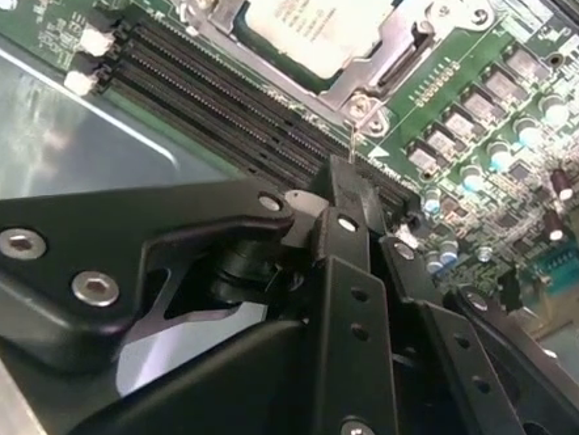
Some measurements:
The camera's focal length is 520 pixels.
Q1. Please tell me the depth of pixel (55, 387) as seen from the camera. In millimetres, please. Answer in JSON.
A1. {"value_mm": 70}

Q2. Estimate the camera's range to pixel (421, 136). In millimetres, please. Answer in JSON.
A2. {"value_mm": 211}

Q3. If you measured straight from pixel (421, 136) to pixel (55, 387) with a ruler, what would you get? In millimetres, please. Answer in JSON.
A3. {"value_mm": 173}

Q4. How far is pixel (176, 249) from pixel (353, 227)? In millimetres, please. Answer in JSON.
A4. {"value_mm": 49}

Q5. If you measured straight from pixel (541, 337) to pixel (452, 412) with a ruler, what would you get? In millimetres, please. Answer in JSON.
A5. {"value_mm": 177}

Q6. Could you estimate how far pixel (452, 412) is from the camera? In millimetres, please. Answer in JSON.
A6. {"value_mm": 79}

